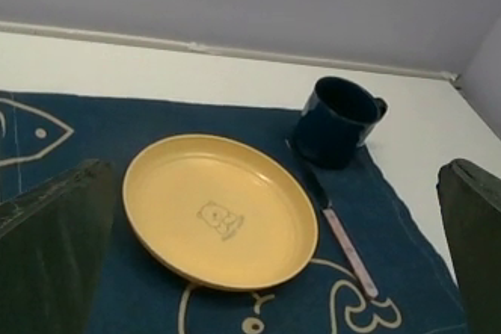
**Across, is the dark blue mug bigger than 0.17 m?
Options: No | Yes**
No

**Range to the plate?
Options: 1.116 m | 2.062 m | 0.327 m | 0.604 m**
0.604 m

